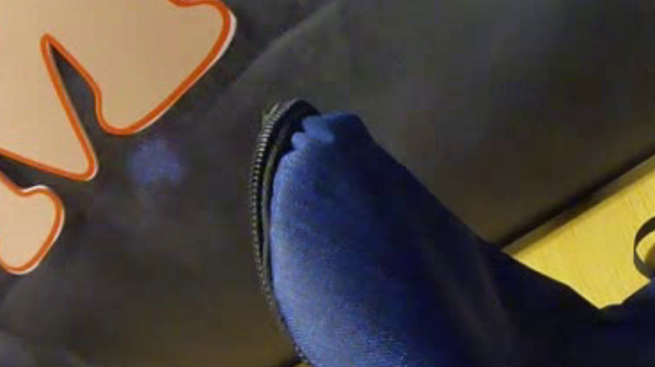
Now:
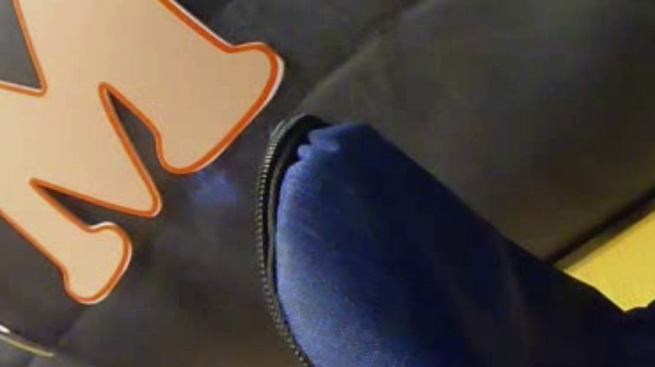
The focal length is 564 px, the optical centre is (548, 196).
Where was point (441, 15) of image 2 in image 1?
out of view
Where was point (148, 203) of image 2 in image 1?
[84, 165]
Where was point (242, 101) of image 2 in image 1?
[189, 59]
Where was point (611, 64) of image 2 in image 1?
[578, 39]
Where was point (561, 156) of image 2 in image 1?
[520, 133]
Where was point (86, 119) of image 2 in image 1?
[26, 74]
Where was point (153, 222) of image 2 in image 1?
[88, 186]
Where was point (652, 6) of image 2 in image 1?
out of view
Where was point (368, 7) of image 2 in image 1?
out of view
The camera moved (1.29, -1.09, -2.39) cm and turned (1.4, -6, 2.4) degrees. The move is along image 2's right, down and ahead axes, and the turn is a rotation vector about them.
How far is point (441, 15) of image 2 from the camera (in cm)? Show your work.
Same point in image 1: out of view, so can't triangulate
Estimated depth ≈ 45.6 cm
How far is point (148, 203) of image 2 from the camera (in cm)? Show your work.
Same point in image 1: (84, 165)
Lens distortion: too large to triangulate
Estimated depth ≈ 45.3 cm
